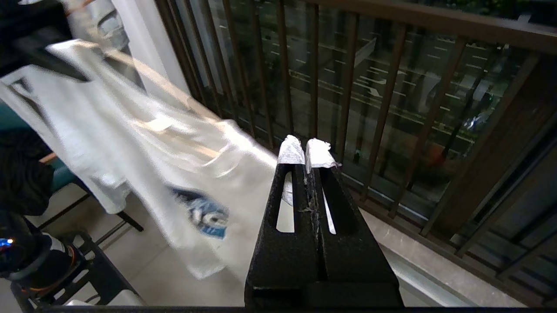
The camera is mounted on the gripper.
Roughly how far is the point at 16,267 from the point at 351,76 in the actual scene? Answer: 88.7 centimetres
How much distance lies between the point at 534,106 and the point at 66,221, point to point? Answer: 206.6 centimetres
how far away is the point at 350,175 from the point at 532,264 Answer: 63.3 centimetres
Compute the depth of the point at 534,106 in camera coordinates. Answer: 57.1 centimetres
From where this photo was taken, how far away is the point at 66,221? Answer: 158.1 centimetres
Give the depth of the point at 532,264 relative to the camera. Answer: 84.2 centimetres
